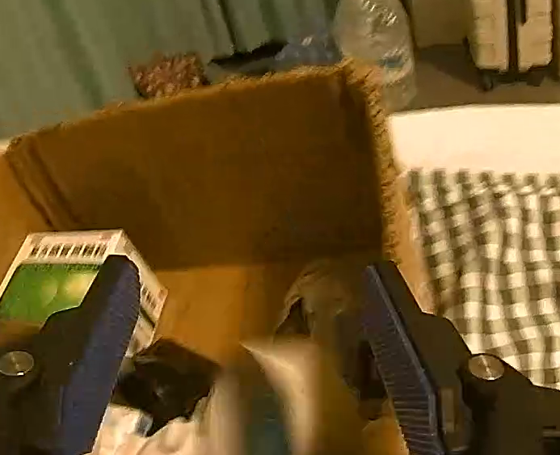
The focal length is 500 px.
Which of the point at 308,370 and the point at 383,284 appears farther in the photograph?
the point at 308,370

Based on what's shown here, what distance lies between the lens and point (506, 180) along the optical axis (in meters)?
0.35

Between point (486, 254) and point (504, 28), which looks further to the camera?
point (504, 28)

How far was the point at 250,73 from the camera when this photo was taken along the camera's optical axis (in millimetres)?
1921

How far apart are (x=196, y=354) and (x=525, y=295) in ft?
0.68

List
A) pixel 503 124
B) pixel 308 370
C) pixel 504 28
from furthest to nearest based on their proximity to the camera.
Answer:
pixel 504 28 → pixel 503 124 → pixel 308 370

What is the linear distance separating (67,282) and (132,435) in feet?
0.35

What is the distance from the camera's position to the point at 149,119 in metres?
0.30

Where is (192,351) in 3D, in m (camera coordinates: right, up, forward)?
(-0.053, -0.079, 0.303)

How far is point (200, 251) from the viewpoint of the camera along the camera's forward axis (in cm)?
37.3

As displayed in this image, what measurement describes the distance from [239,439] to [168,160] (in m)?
0.18

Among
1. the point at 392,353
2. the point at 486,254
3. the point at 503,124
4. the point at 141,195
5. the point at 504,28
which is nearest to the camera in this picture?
the point at 392,353

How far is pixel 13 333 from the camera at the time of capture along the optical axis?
11.07 inches

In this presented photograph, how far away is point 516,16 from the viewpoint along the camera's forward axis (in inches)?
53.47

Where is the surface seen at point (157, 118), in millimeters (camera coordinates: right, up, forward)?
(-75, 66, 297)

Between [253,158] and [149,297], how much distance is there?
123 millimetres

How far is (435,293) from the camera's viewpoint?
1.004 ft

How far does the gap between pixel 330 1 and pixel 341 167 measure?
189.6 centimetres

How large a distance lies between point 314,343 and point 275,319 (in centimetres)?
6.9

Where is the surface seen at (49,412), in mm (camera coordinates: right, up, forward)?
(-39, -34, 76)

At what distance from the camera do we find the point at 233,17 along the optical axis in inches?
81.74

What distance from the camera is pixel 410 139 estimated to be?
437mm

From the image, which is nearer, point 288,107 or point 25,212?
point 288,107
